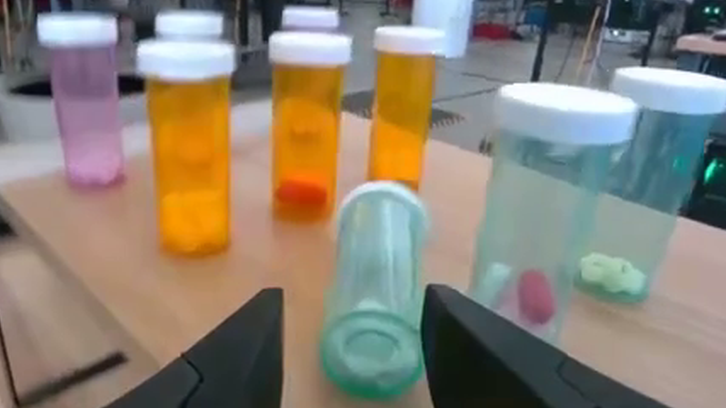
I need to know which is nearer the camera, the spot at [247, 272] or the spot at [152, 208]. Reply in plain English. Of the two, the spot at [247, 272] and the spot at [152, 208], the one nearest the camera is the spot at [247, 272].
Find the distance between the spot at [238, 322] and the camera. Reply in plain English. From where the picture was taken, the spot at [238, 322] is about 8.5 centimetres away.
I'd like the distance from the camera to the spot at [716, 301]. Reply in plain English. The spot at [716, 301] has a depth from the camera of 15.7 centimetres.
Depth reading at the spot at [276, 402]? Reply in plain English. From the lens, the spot at [276, 402] is about 8.9 centimetres away.
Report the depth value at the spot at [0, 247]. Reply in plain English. The distance from the camera to the spot at [0, 247] is 42.6 centimetres.
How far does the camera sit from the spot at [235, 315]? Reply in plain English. In this image, the depth of the spot at [235, 315] is roughly 8.9 centimetres.
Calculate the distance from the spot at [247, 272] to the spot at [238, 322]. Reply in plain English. The distance of the spot at [247, 272] from the spot at [238, 322] is about 7.0 centimetres.
